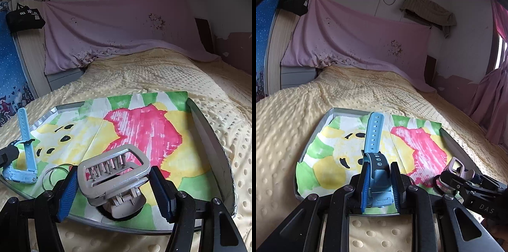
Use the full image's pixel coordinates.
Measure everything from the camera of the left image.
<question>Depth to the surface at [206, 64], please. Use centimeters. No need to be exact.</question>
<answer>approx. 85 cm</answer>
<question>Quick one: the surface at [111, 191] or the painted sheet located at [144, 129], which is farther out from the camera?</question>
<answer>the painted sheet located at [144, 129]</answer>
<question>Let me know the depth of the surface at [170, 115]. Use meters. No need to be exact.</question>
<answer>approx. 0.24 m</answer>
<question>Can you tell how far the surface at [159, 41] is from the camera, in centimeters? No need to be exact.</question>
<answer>approx. 93 cm</answer>
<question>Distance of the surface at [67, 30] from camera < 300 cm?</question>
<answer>yes</answer>
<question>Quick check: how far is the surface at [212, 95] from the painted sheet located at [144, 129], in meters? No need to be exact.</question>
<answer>approx. 0.24 m</answer>
